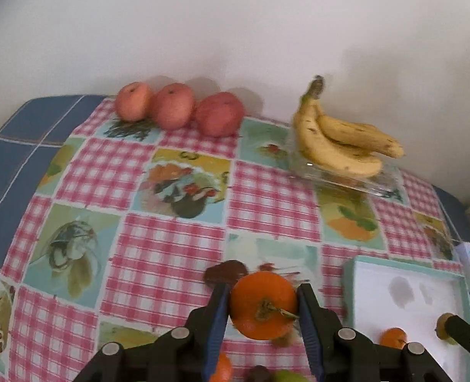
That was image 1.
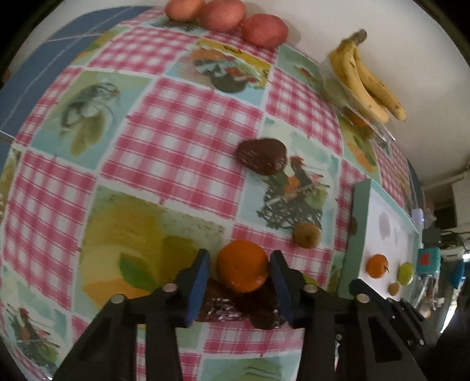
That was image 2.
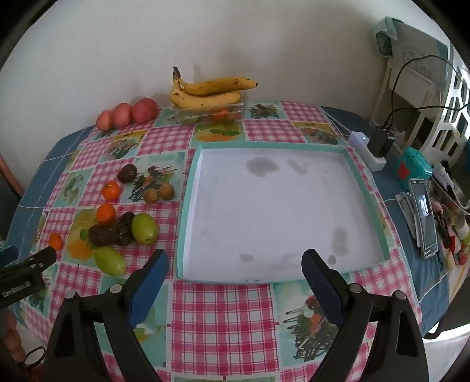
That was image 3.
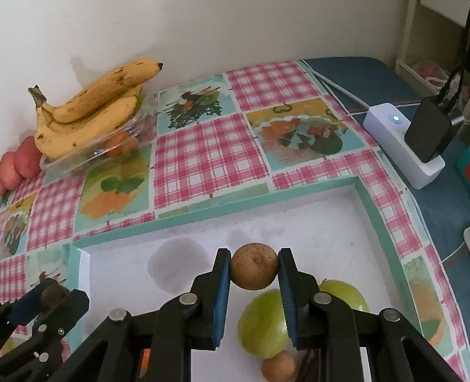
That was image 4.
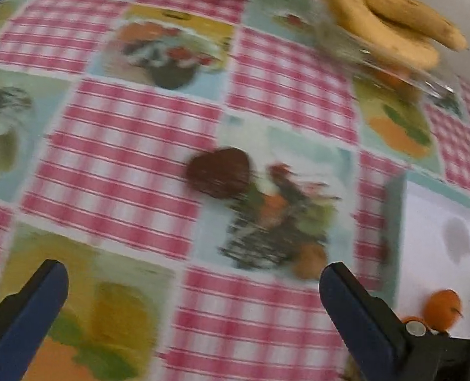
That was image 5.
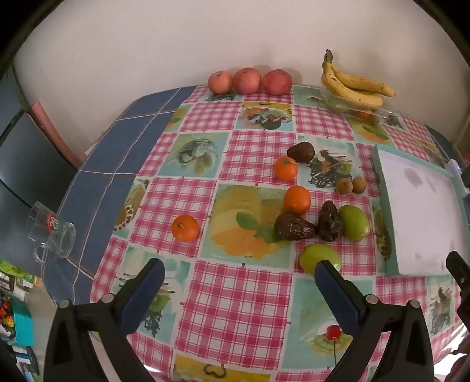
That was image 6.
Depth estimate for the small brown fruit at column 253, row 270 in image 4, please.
~10.8cm

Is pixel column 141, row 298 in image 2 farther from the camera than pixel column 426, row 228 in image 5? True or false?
False

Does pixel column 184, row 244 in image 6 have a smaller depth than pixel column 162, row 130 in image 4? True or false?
True

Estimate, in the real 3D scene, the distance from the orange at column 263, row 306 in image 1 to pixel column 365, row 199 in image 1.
~34.9cm

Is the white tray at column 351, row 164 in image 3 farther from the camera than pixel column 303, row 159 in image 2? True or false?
True

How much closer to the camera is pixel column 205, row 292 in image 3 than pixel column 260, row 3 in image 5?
12.3cm

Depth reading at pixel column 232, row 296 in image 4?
~17.7cm

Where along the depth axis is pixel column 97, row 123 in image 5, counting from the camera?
~20.9cm

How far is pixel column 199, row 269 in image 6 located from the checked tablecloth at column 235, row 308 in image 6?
~6.7cm

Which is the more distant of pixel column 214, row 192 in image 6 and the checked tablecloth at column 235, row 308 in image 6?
Pixel column 214, row 192 in image 6

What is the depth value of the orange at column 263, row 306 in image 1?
~9.6cm

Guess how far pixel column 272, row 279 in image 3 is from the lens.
~20.8cm

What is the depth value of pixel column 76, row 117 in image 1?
~37.1cm

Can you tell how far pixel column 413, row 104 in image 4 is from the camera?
~27.8cm

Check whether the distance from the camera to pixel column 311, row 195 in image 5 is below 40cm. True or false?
True

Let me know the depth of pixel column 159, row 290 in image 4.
~18.7cm

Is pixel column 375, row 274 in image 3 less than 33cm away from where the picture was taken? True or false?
True

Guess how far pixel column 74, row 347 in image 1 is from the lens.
~15.9cm

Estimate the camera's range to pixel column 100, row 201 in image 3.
~28.6cm

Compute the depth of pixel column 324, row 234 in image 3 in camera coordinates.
~23.9cm

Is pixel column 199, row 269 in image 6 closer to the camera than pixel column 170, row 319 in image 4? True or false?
False

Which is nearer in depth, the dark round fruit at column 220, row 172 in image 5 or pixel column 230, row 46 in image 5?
The dark round fruit at column 220, row 172 in image 5

